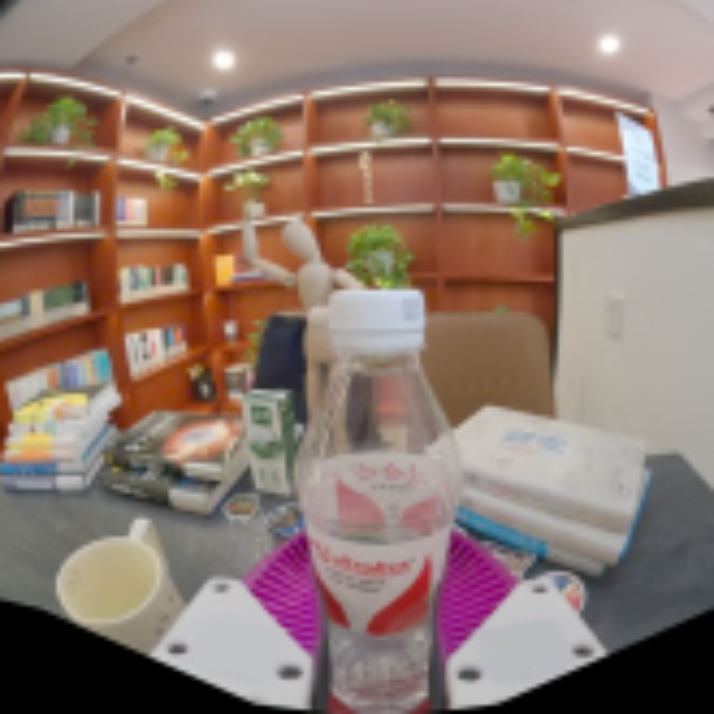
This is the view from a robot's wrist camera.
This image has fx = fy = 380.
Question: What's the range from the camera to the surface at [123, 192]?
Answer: 184.8 centimeters

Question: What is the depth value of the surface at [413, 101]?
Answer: 206.2 centimeters

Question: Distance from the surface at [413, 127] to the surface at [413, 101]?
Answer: 20.9 centimeters

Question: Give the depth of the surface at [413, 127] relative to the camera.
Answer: 210.8 centimeters

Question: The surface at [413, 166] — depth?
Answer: 215.2 centimeters

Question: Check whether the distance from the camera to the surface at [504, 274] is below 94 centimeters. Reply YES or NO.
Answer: NO

